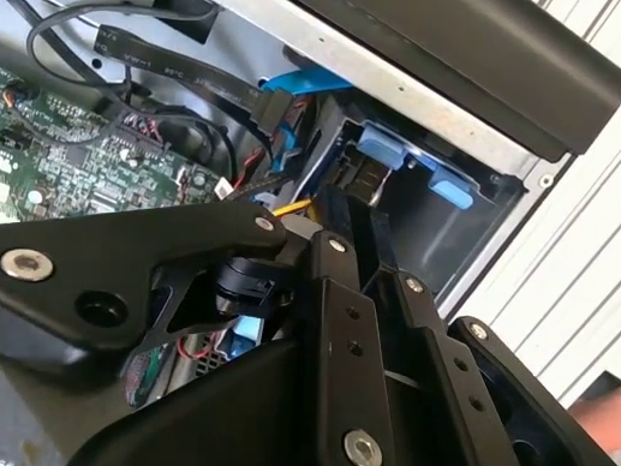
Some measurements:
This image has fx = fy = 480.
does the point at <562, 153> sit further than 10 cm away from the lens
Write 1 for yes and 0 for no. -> 1
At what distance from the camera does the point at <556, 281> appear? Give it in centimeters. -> Somewhere near 37.8 cm.
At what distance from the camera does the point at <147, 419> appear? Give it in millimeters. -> That's 64 mm.
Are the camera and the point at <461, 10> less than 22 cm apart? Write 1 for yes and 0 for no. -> 1
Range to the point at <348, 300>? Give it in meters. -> 0.097 m from the camera.
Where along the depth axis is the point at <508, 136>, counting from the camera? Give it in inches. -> The point at <508, 136> sits about 6.0 in away.
